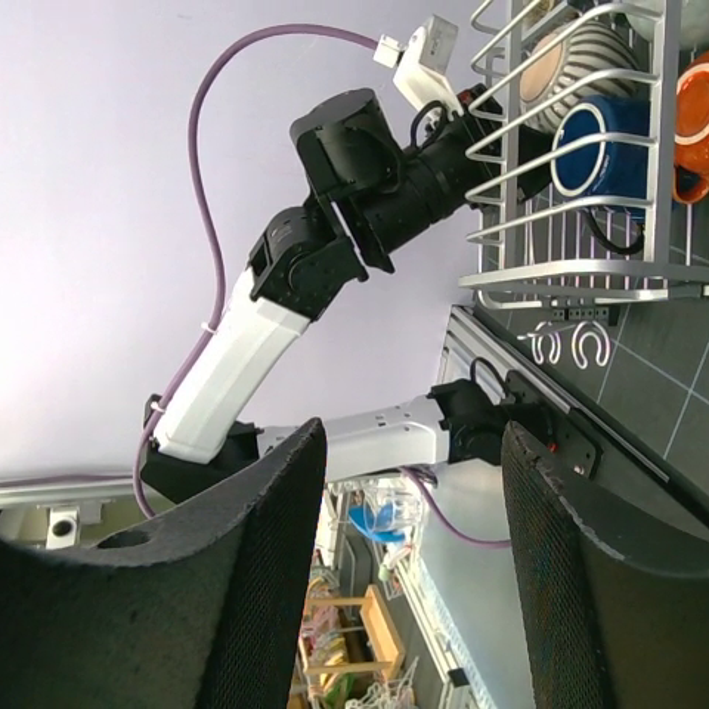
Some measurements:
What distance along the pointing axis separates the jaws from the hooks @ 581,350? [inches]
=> around 10.6in
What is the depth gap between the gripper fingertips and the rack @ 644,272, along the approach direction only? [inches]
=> around 4.8in
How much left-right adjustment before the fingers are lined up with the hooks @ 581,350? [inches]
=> right by 5.8in
